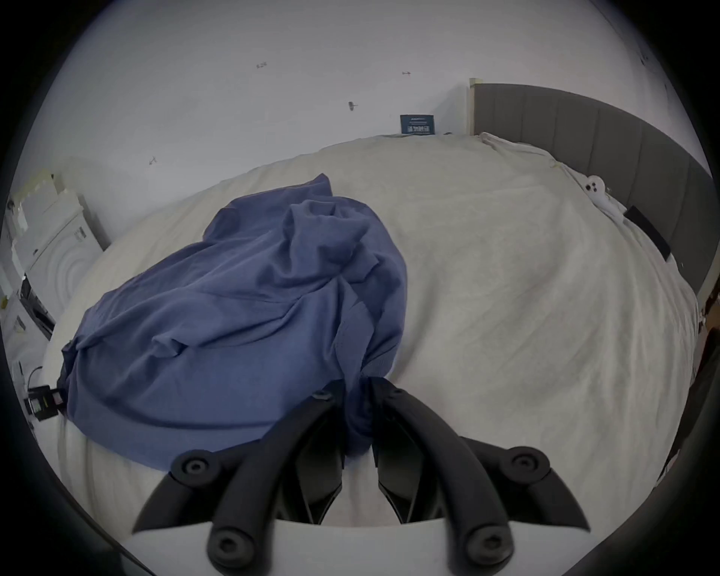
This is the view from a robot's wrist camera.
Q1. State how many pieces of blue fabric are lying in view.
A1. Just one

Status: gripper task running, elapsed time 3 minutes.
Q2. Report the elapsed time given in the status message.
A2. The elapsed time is 3 minutes.

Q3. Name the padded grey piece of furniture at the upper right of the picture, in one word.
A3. Headboard

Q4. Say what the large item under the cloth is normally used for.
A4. Sleeping on

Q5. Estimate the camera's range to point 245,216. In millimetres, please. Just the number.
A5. 254

